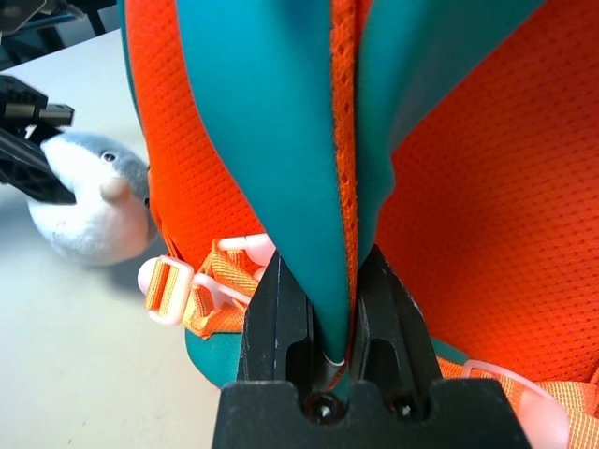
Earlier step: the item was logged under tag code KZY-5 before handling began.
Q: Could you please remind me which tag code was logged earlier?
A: The tag code was KZY-5.
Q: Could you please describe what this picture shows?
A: A black gripper pinches the teal fabric of an orange and teal bag-like item with pale pink buckles, while a gray and white plush toy is by another black gripper on a pale surface at the left.
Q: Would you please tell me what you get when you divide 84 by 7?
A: Dividing 84 by 7 gives 12.
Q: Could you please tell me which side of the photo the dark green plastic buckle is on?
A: The buckles are pale pink, not dark green.
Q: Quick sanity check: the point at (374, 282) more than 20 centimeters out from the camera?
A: no
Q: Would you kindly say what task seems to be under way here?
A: It looks like the robot is handling a fabric bag, perhaps to put a plush toy into it.
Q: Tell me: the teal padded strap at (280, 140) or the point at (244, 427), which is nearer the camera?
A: point at (244, 427)
